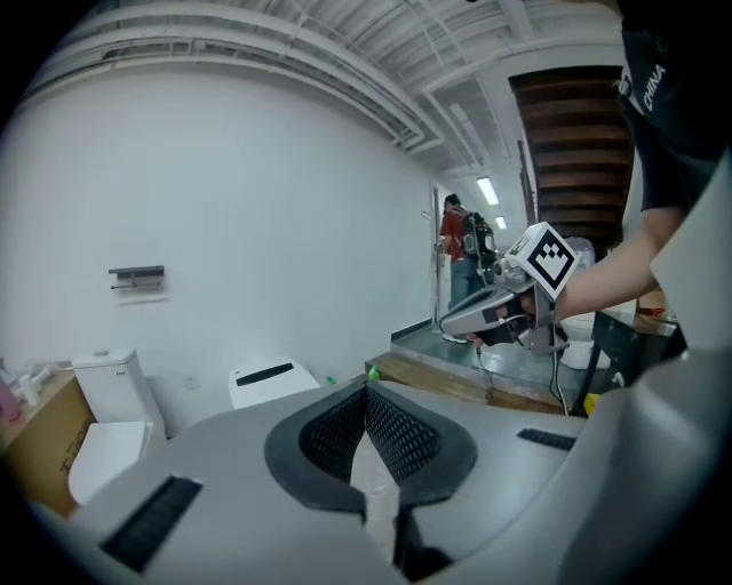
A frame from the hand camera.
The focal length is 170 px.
How far is the spot at pixel [366, 157] from where the picture was taken? Tell me briefly.
Answer: It's 1.39 m away.
From where this photo was taken, how far away is the spot at pixel [359, 282]? Tell me briefly.
Answer: Around 1.42 m.
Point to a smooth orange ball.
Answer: I can't tell, because I don't see any smooth orange ball.
